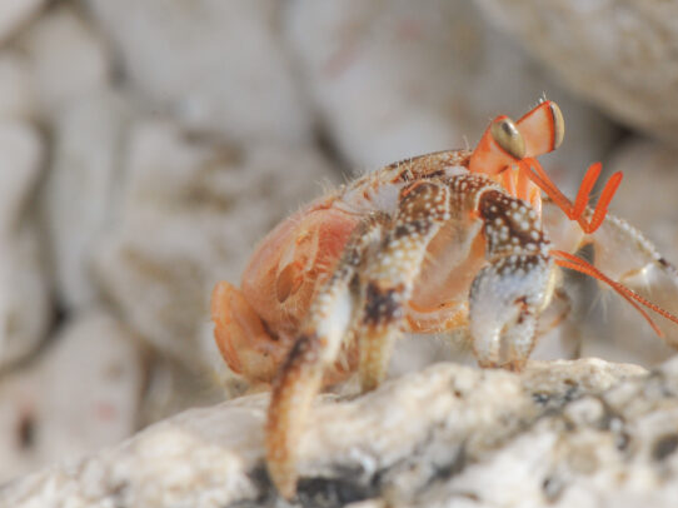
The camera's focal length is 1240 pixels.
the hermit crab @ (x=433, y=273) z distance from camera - 9.3 centimetres
